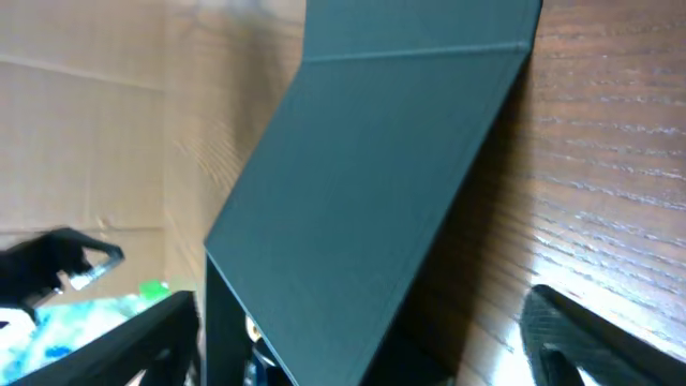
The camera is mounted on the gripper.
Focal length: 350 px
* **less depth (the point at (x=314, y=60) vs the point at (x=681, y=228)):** point at (x=681, y=228)
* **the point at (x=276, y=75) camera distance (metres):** 0.349
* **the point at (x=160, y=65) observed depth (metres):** 0.889
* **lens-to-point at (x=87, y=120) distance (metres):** 0.838
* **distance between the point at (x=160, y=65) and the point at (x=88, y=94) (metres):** 0.179
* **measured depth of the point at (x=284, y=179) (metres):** 0.240
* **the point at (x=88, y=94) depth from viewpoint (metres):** 0.824
